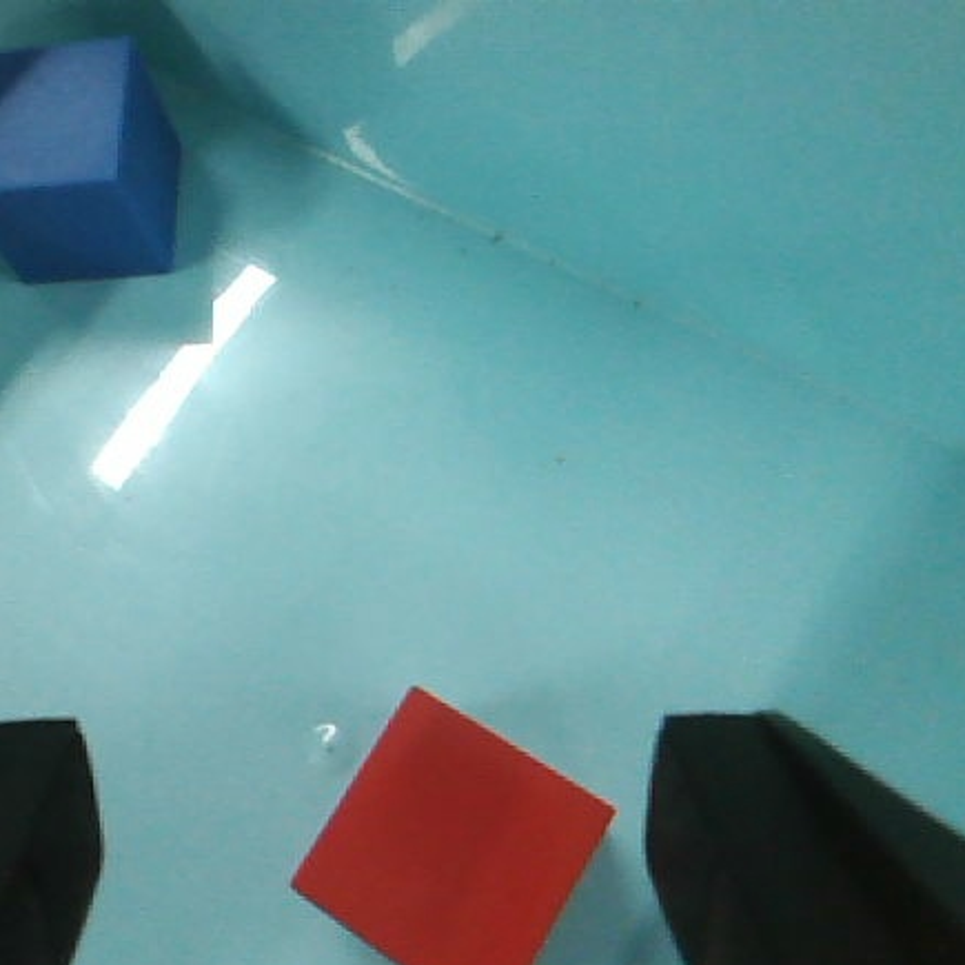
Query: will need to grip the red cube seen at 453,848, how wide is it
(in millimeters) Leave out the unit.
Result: 35
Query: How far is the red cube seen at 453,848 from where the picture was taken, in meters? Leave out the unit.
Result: 0.161
